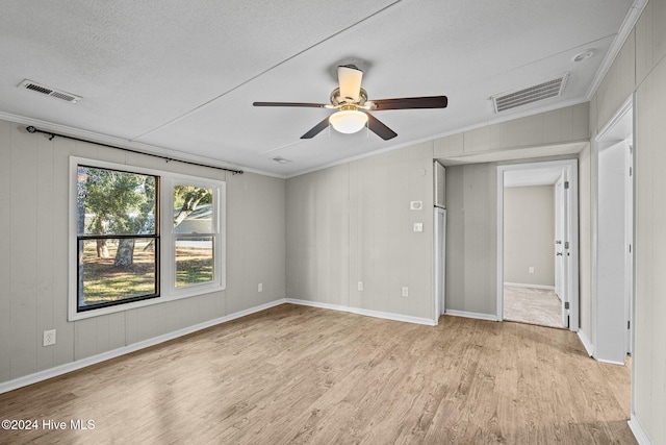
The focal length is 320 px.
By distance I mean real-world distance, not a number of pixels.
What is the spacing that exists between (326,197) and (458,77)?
308 centimetres

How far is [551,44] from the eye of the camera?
2.33 meters

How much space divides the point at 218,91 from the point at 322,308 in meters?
3.83

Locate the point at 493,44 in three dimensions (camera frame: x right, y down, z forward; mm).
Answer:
(1146, -1268, 2258)

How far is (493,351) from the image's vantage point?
3463mm

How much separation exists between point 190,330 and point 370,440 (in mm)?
3028

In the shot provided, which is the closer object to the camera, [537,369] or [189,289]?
[537,369]

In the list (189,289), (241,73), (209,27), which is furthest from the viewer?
(189,289)

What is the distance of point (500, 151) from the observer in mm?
3994

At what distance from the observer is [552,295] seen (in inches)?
245

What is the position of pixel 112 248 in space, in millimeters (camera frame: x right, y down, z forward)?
(-2448, 289, 3523)

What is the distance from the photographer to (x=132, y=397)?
2.57m

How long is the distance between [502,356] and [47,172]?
4.88 m

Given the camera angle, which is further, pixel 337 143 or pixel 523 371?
pixel 337 143

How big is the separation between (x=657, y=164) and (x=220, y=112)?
3258 millimetres

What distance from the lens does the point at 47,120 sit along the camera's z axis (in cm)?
293

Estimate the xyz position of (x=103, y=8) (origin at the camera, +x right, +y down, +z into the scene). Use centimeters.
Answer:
(-117, -108, 161)

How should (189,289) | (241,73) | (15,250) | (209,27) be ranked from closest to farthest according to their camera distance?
(209,27) < (241,73) < (15,250) < (189,289)

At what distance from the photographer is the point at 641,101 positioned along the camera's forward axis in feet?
6.73

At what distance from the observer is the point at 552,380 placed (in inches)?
111

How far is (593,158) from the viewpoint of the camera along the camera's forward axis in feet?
10.7

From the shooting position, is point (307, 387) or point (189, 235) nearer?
point (307, 387)

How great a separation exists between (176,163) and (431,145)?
3454mm
